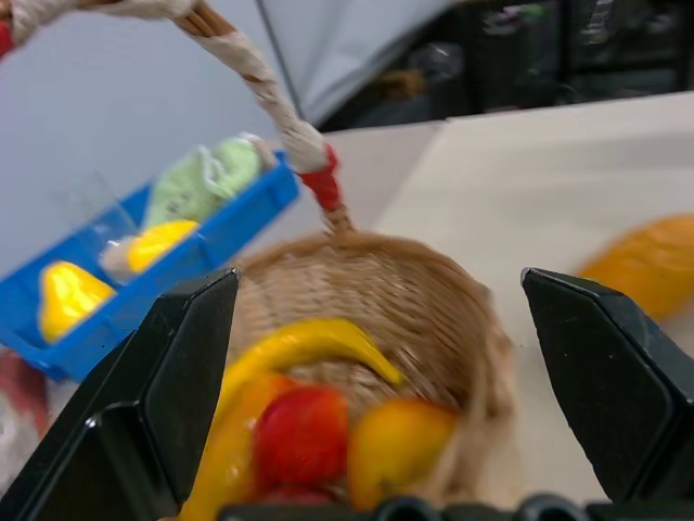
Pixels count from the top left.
(1) Work out how far pixel (380, 327) is from the camera's viewpoint. Measure in cm. Reply in plain English.
Solution: I'd estimate 28.9 cm.
(2) What is the depth separation between pixel (492, 382) and pixel (75, 197), the farther of the two? Measure in cm. Reply in plain English.
Solution: My estimate is 31.8 cm.
(3) distance from pixel (604, 342) to pixel (75, 197)? Measure in cm. Reply in plain English.
Solution: Close to 54.4 cm.
(4) Range to pixel (16, 291)? Measure in cm. Reply in plain English.
Solution: Its depth is about 51.9 cm.
(5) Can you tell how far pixel (604, 342) is from the camera? Measure in cm. Reply in plain English.
Solution: 7.4 cm, roughly.
